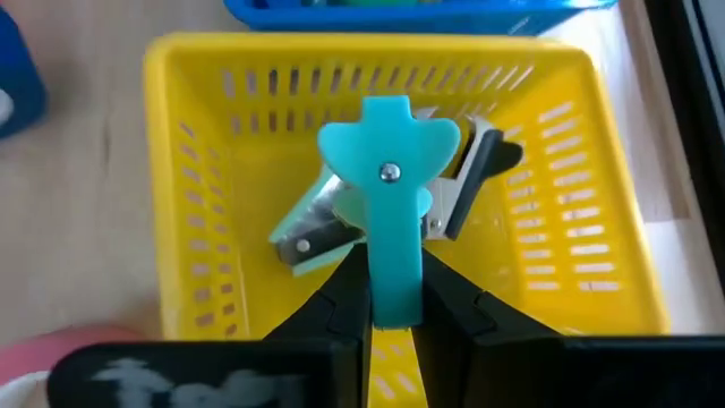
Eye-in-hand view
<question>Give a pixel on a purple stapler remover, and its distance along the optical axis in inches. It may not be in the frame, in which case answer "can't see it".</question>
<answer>can't see it</answer>
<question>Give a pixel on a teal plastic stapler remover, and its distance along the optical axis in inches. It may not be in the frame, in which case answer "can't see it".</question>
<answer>[387, 204], 3 inches</answer>
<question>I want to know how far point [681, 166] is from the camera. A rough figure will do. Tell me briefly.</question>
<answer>The camera is separated from point [681, 166] by 9 inches.</answer>
